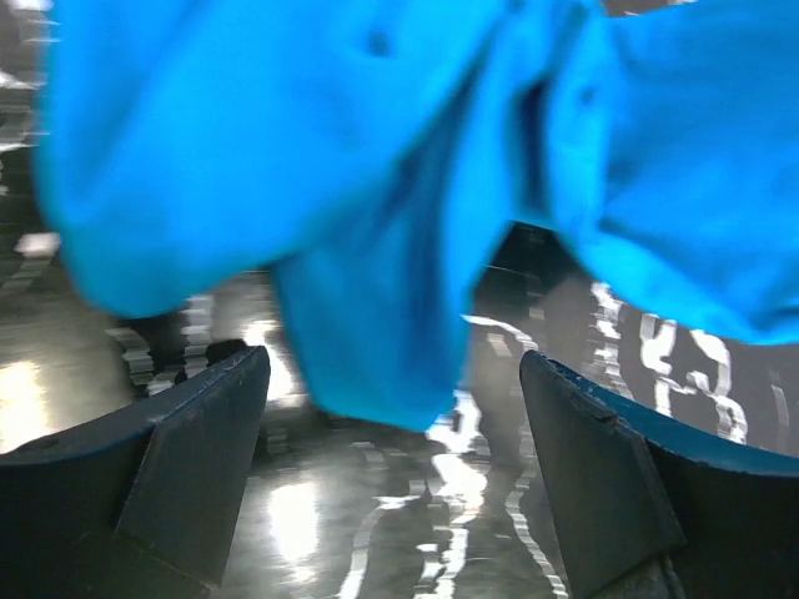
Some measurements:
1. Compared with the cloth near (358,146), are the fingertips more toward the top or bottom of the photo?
The fingertips are closer to the bottom edge than the cloth near (358,146).
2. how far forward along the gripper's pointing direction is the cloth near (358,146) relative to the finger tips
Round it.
The approach depth from the fingertips to the cloth near (358,146) is about 3 cm.
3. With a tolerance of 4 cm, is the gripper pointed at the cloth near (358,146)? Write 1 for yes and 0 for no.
0
